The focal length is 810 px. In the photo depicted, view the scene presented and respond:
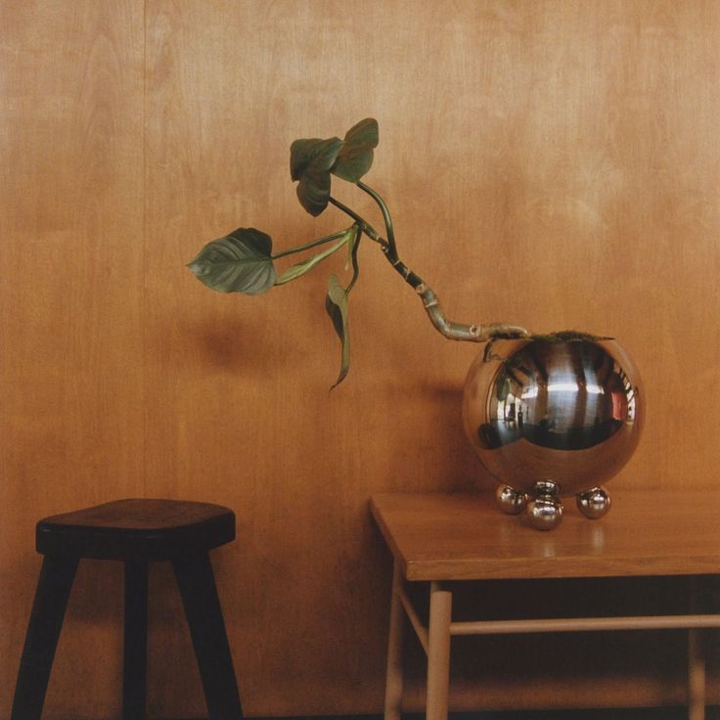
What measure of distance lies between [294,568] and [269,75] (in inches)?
40.1

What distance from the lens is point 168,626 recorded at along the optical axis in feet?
5.53

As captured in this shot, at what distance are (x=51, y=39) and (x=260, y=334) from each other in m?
0.72

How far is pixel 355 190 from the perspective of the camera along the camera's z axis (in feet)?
5.43

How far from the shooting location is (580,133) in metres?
1.70

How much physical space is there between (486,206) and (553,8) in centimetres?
44

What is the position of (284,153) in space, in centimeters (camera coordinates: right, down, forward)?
(-16, -42, 165)

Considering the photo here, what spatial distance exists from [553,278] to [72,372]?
101cm

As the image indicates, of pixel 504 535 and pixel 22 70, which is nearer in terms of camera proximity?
pixel 504 535

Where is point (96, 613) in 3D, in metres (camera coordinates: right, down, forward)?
(-0.55, 0.52, 1.67)

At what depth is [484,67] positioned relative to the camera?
1.68 meters

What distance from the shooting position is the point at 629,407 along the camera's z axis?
1338 millimetres

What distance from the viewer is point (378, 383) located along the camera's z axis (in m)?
1.69

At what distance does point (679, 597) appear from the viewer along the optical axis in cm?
173

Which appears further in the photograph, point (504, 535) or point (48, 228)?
point (48, 228)

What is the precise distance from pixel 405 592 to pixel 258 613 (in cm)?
37

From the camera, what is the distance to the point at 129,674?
5.18 feet

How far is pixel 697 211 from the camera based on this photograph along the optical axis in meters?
1.72

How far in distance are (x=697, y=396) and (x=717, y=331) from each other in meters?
0.15

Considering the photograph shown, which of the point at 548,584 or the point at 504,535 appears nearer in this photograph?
the point at 504,535

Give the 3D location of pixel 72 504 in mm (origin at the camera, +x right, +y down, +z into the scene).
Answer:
(-586, 295, 1648)
